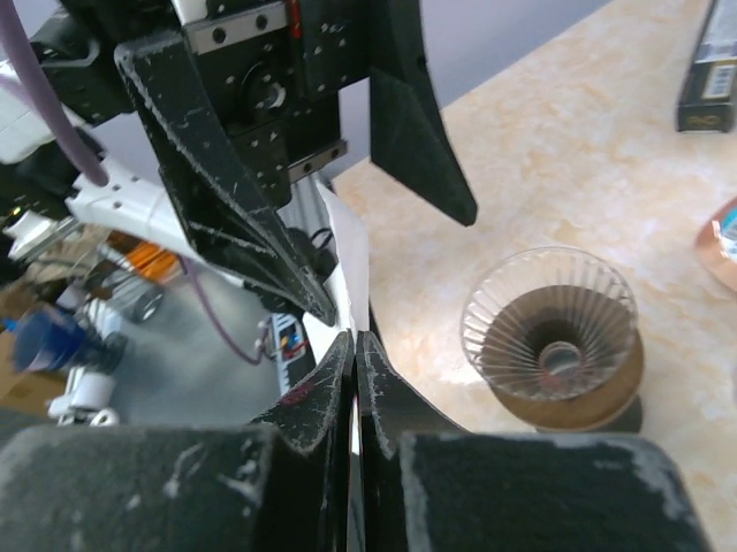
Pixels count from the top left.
- how much further is the spot at pixel (139, 383) than the spot at pixel (684, 271) from the cam
I need it in cm.
- The camera's distance to the spot at pixel (139, 383) is greater than its distance to the spot at pixel (684, 271) by 31.7cm.
- How far is the dripper @ (551, 339) from me, looking through this camera? I need it in cm.
- The distance between the camera and the dripper @ (551, 339) comes out to 31.3cm.
- Is the spot at pixel (517, 192) further away from the camera than the spot at pixel (373, 370)? True or false?
- True
- The dripper @ (551, 339) from the spot at pixel (684, 271), distance? I need it in cm.
- The distance of the dripper @ (551, 339) from the spot at pixel (684, 271) is about 20.3cm.
- distance from camera to the spot at pixel (255, 217)? I need it in cm.
- Judging by eye, the spot at pixel (255, 217) is 17.4cm from the camera.
